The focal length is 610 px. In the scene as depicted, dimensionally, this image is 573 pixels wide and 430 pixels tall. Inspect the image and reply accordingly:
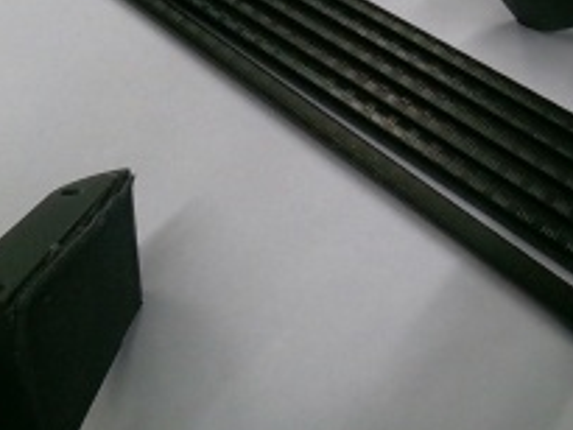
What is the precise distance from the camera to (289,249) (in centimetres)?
10.6

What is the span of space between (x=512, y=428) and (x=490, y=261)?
0.089 feet

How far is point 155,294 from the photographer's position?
0.103 meters

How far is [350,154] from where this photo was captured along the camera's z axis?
113 millimetres

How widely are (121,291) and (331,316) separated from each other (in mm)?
35

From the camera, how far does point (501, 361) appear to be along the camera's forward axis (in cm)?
9.9

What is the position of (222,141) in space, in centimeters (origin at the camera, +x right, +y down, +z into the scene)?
(-1.2, -1.4, 11.6)

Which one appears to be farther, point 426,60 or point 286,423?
point 426,60

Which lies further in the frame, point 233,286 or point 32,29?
point 32,29

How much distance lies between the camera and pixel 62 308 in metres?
0.070

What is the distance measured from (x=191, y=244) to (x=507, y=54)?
0.079m

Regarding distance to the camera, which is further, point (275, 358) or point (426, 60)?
point (426, 60)

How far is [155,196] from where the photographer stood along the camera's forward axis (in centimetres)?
11.1

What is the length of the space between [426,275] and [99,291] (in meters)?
0.055

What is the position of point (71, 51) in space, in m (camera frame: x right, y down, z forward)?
(-0.044, -0.034, 0.125)

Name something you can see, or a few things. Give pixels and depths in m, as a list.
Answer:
- black rods (325,48): 0.124 m

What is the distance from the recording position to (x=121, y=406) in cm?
9.5

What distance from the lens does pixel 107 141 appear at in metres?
0.116
